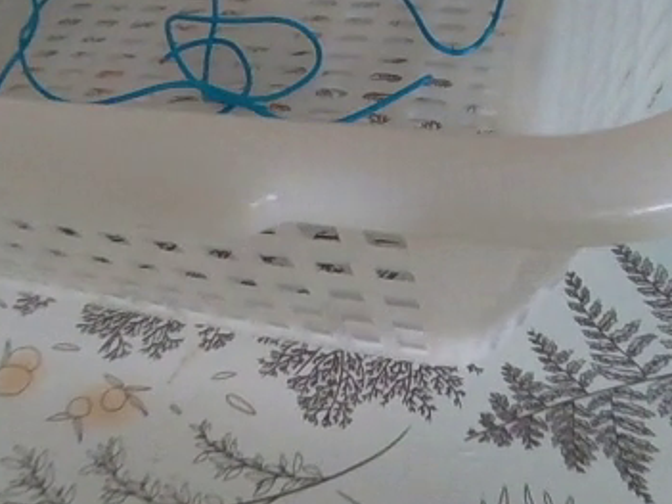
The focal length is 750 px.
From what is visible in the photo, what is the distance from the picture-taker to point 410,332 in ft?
0.519

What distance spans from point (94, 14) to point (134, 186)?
0.228m

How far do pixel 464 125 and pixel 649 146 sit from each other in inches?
5.95

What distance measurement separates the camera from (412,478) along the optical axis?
0.545 ft

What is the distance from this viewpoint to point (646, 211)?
7.6cm

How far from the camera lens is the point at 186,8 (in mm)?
281

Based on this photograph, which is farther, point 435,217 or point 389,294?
point 389,294

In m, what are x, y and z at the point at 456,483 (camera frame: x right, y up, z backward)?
(0.027, -0.052, -0.165)

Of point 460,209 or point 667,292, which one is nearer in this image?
point 460,209

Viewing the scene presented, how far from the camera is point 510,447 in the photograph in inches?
6.63

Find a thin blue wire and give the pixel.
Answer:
(215, 18)

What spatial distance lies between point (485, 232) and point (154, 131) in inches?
1.57

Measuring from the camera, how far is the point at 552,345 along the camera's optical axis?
183 mm

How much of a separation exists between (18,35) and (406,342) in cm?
20.0

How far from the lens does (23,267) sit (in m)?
0.188

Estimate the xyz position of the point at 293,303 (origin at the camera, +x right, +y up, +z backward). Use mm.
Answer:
(-9, -11, -160)

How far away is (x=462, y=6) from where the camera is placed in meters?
0.264
